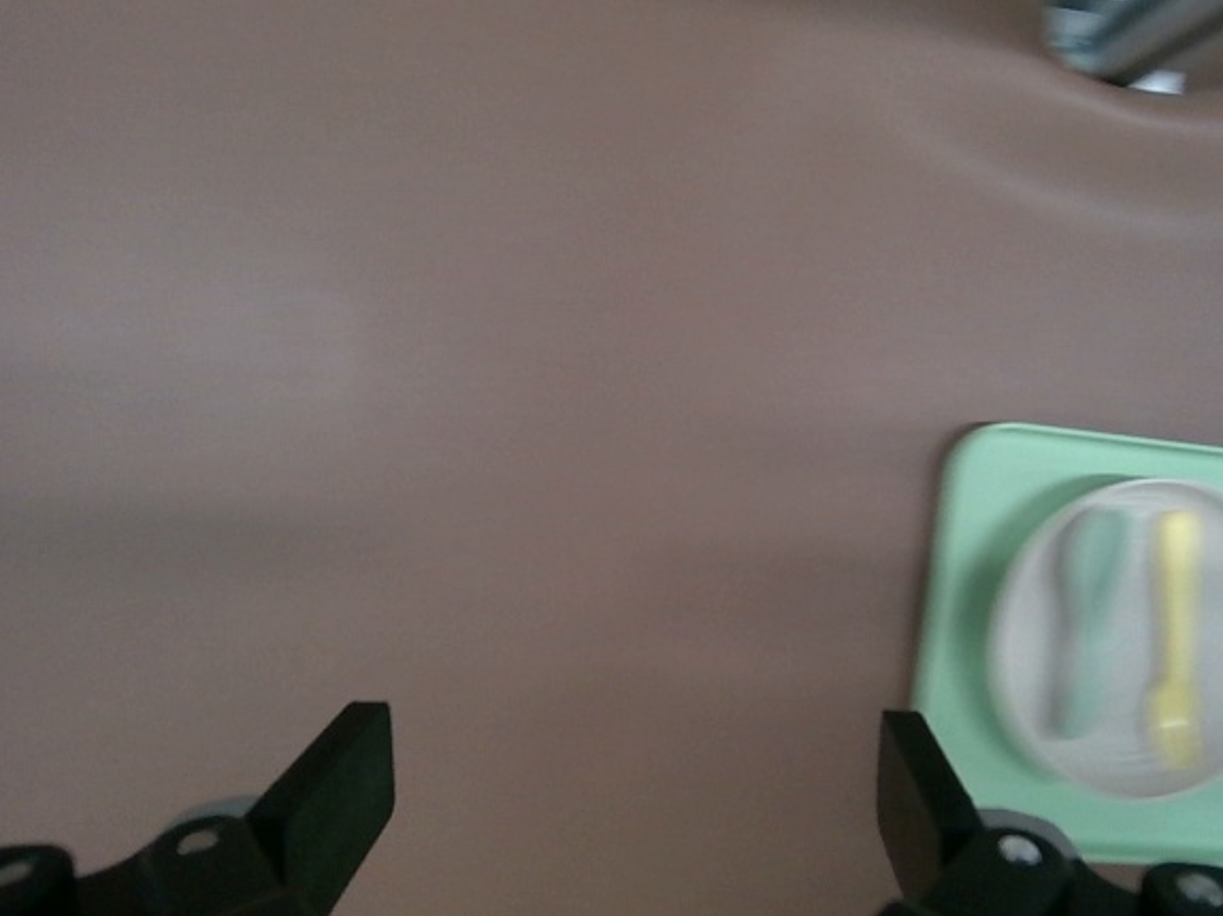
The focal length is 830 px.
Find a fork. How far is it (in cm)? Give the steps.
Pixel: (1172, 701)
Edges: (1173, 512), (1173, 767)
Apparent span = 767 - 512 = 255 px
Actual span ≈ 15.7 cm
Distance = focal length × actual span / apparent span = 830 × 15.7 / 255 = 51.1 cm
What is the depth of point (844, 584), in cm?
49.2
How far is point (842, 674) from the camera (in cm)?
49.4
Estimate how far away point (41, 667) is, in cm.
44.3
